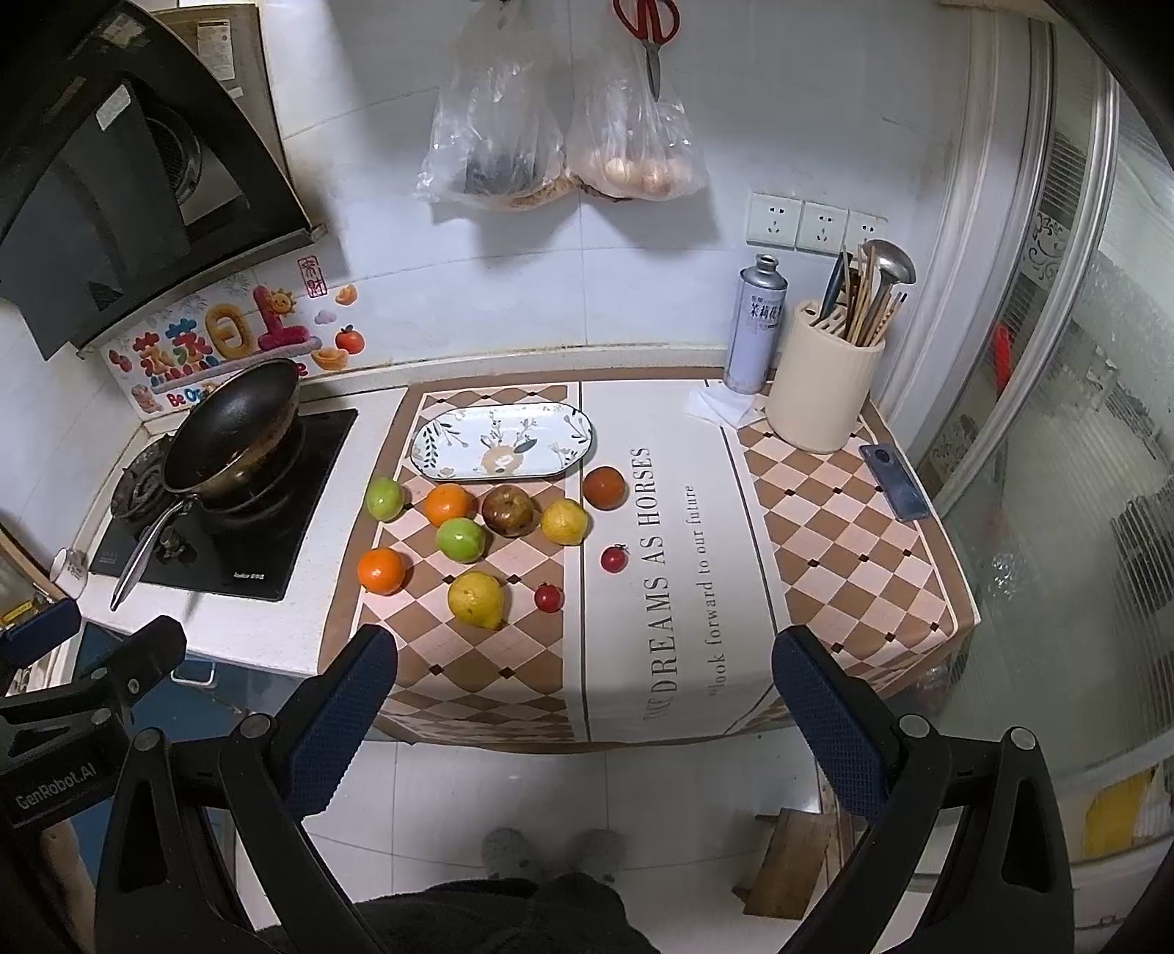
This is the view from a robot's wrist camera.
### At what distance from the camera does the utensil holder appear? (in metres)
Maybe 0.570 m.

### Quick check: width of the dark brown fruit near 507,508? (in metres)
0.073 m wide.

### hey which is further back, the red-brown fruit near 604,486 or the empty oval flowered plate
Probably the empty oval flowered plate.

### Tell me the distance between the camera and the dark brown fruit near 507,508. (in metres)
Around 0.543 m.

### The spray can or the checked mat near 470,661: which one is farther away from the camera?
That's the spray can.

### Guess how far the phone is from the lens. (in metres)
About 0.595 m from the camera.

